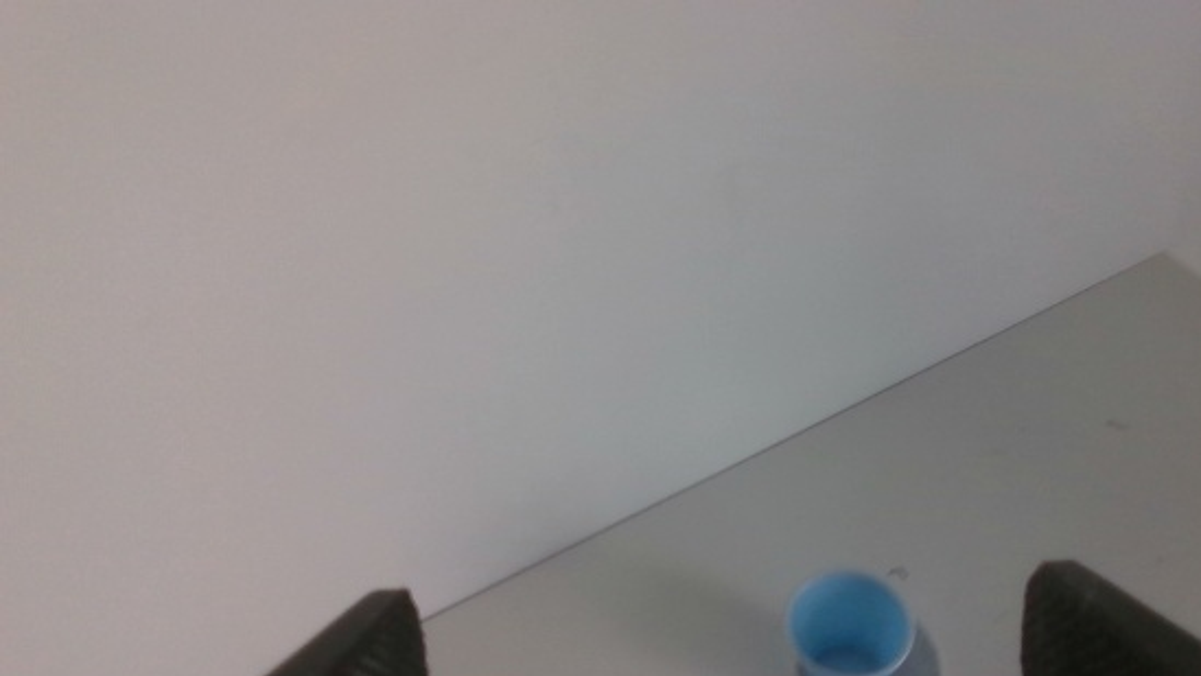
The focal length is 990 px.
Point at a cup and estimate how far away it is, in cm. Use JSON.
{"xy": [847, 615], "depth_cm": 62.8}
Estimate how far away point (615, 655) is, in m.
0.670
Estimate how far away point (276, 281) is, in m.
0.458
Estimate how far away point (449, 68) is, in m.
0.435
